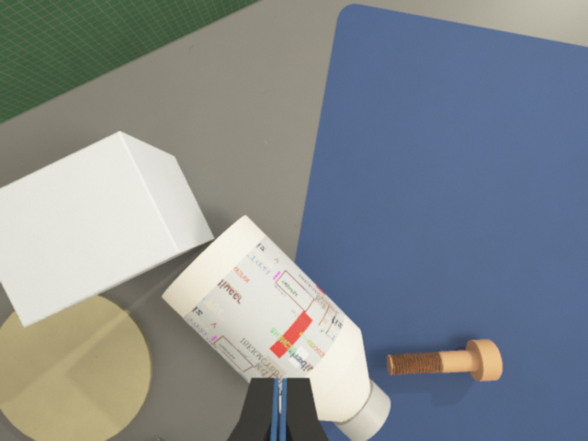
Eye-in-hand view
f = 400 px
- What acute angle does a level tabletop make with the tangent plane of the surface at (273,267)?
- ~51°.
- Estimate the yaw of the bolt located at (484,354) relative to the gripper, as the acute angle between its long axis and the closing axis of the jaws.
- ~3°.
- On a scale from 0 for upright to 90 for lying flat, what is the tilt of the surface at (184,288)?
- ~66°.
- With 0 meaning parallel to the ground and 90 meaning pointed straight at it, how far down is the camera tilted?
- ~88°.
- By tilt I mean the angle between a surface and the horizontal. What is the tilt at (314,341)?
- ~26°.
